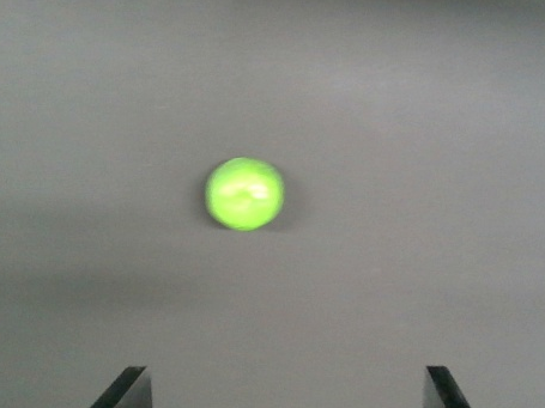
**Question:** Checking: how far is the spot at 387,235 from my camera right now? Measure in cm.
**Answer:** 55.2 cm

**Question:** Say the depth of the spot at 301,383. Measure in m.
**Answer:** 0.585 m

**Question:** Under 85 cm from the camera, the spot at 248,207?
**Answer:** yes

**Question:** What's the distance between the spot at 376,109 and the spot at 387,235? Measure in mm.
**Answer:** 150 mm

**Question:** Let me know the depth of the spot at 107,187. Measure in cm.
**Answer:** 51.6 cm

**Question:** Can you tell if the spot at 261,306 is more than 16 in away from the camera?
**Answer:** yes

